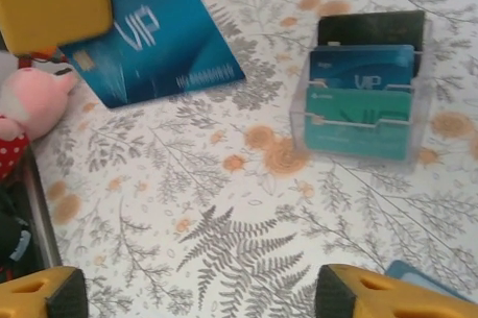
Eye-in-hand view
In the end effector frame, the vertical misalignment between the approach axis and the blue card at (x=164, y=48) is 3.6 cm up.
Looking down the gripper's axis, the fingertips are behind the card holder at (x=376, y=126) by 23.8 cm.
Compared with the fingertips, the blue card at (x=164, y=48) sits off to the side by 1.3 cm left.
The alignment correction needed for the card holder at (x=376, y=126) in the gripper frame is 14.5 cm right and 7.0 cm down.
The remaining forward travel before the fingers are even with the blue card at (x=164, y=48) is 7.3 cm.
